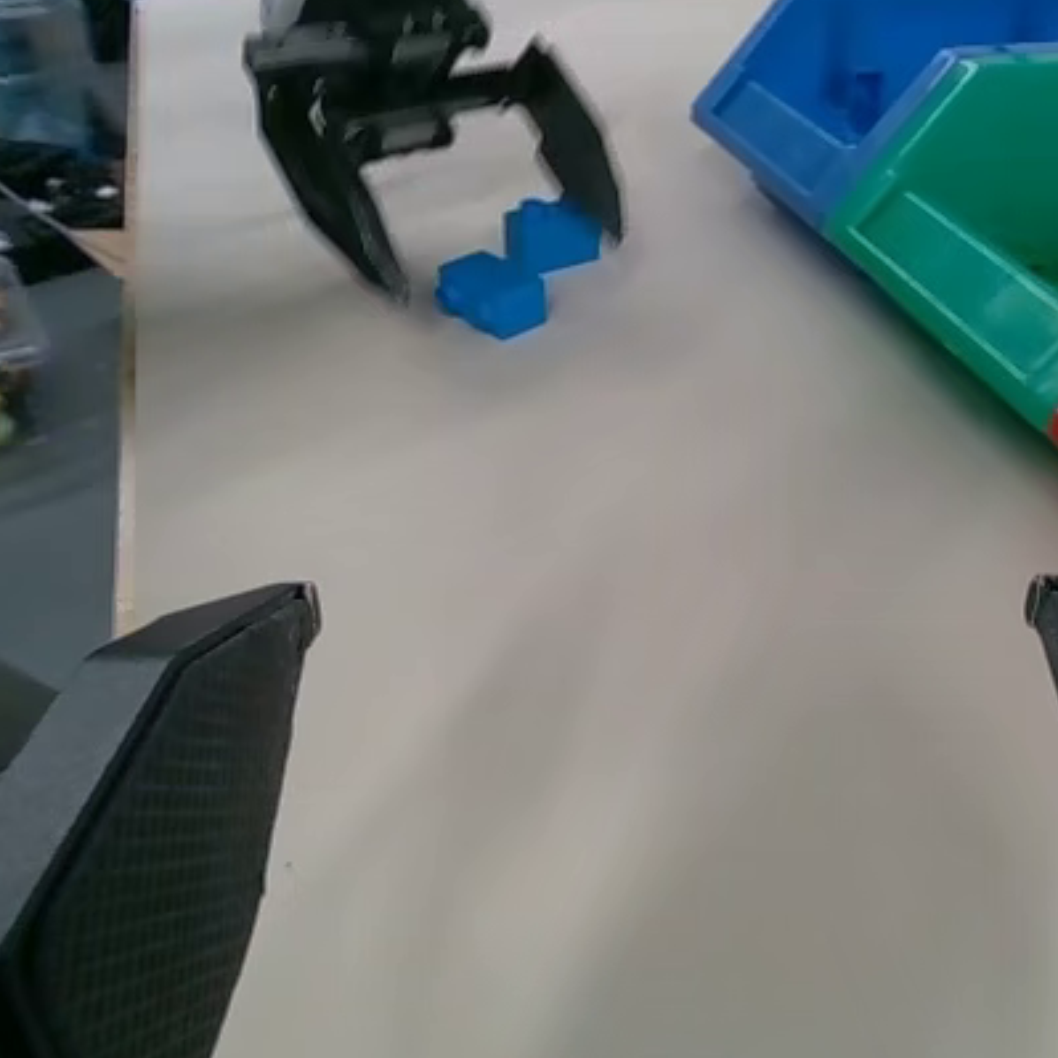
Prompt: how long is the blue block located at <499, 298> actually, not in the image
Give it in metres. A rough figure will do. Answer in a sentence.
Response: The object referred to as the blue block located at <499, 298> is roughly 0.04 m long.

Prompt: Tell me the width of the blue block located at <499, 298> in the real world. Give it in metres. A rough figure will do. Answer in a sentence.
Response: The blue block located at <499, 298> has a width of 0.02 m.

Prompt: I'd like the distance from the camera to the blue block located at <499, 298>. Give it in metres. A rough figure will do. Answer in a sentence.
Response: The blue block located at <499, 298> has a depth from the camera of 0.32 m.

